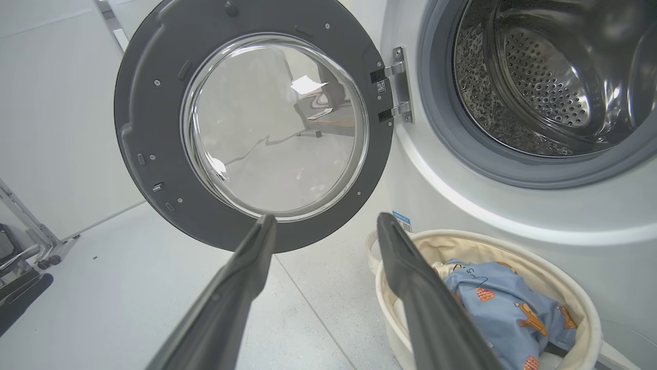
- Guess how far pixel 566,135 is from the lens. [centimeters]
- Pixel 566,135 sits about 60.6 cm away.
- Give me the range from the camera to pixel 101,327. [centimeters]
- Somewhere near 87.7 cm.
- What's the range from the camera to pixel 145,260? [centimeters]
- Depth: 119.7 cm.
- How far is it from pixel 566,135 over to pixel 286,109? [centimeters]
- I'd say 68.9 cm.
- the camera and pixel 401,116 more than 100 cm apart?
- No.
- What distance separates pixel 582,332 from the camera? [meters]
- Close to 0.303 m.
